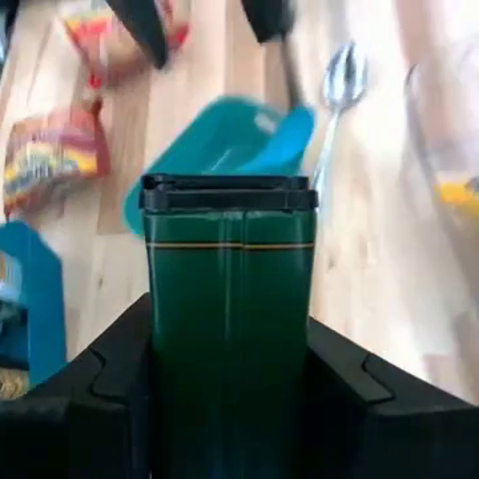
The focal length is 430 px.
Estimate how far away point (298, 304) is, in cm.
7.2
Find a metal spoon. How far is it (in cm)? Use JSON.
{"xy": [345, 79], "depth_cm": 41.0}
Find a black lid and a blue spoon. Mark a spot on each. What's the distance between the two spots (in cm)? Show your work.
Black lid: pixel (173, 193), depth ≈ 7.0 cm
Blue spoon: pixel (292, 135), depth ≈ 34.4 cm
Gap across the image ≈ 12.1 cm
Depth gap = 34.4 − 7.0 = 27.4 cm
Straight-line distance = √(gap across the image² + depth gap²) = √(12.1² + 27.4²) = 30.0 cm
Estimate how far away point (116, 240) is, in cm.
43.9
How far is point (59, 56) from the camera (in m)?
0.578
